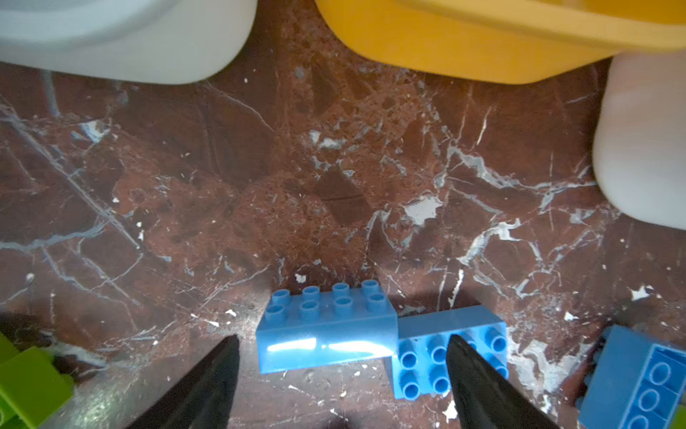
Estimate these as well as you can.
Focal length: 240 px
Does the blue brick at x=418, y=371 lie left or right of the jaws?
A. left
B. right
B.
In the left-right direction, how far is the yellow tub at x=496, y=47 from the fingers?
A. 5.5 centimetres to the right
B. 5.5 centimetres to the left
A.
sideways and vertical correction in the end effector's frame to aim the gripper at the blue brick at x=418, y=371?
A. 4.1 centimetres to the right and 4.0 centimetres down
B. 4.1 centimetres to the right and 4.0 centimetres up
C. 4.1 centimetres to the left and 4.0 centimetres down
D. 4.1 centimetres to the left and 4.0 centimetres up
A.
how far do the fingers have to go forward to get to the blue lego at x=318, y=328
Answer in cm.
1.4 centimetres
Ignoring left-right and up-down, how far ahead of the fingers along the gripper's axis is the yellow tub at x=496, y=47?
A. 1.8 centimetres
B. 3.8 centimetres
B.
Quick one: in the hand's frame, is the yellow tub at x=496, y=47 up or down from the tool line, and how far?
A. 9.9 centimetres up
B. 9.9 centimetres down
A.
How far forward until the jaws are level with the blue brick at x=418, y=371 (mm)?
17 millimetres
